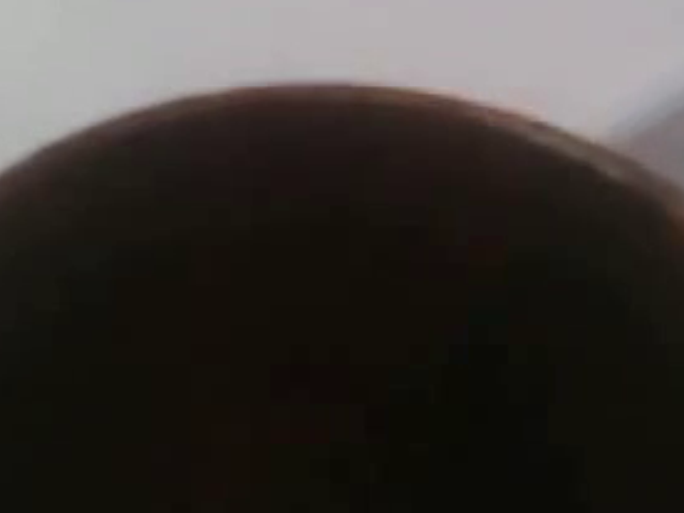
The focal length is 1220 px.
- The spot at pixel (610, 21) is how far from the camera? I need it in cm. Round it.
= 23
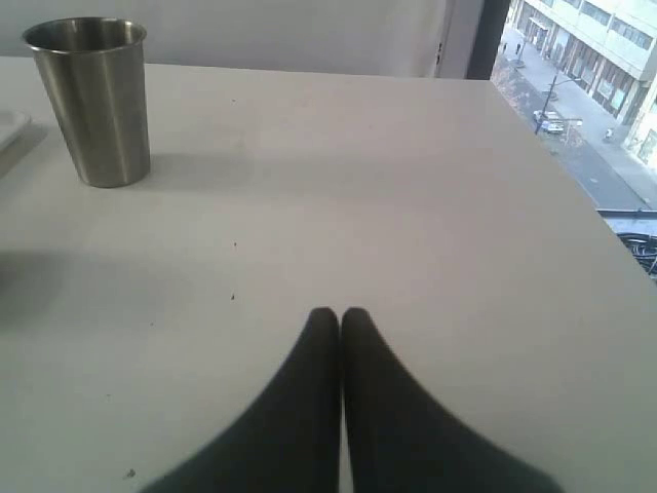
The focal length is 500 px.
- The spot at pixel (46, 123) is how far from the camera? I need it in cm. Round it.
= 52
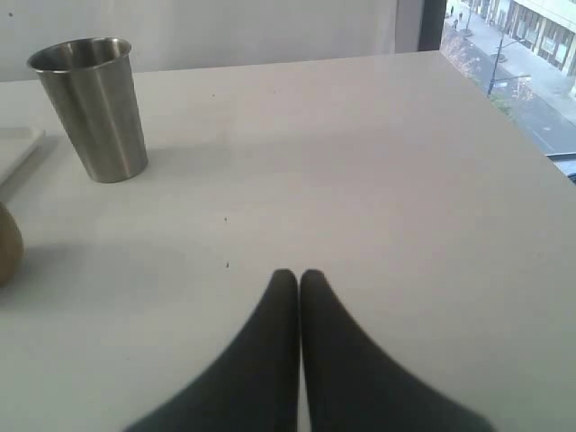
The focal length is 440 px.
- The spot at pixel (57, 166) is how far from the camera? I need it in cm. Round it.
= 47
